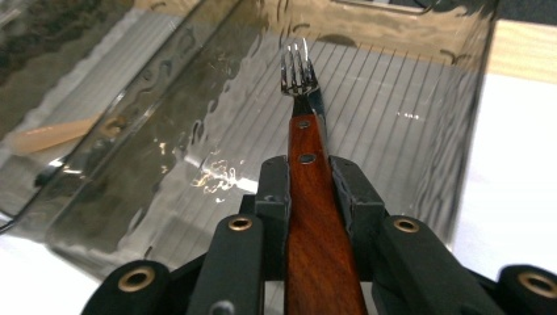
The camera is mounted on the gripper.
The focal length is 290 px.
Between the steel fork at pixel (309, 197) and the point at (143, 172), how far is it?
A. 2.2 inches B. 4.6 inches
B
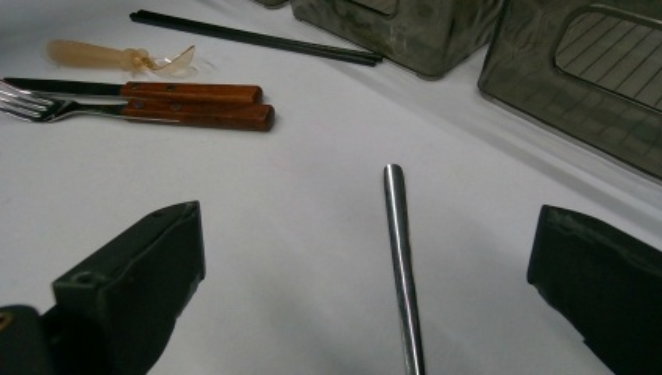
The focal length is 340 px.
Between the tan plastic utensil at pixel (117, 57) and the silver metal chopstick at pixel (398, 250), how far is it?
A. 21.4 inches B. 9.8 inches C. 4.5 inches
B
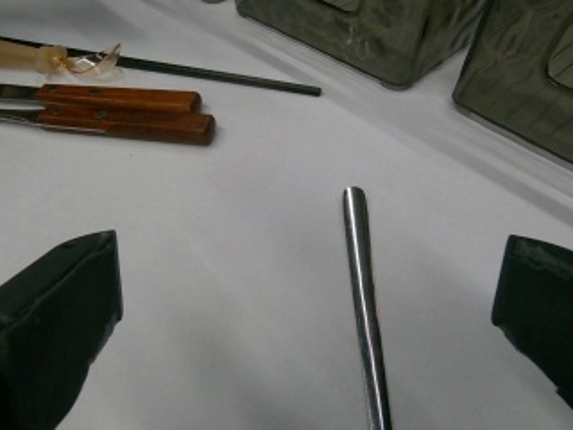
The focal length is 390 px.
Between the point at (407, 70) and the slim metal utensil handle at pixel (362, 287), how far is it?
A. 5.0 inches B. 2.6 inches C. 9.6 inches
A
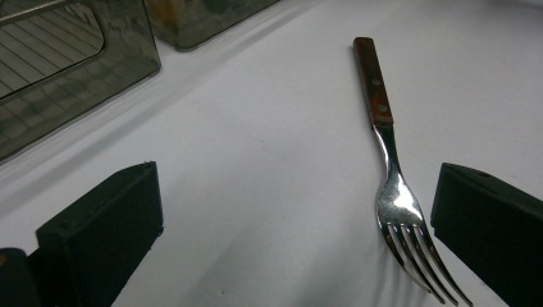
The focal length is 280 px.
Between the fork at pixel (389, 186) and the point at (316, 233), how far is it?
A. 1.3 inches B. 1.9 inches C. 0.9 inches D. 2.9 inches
B
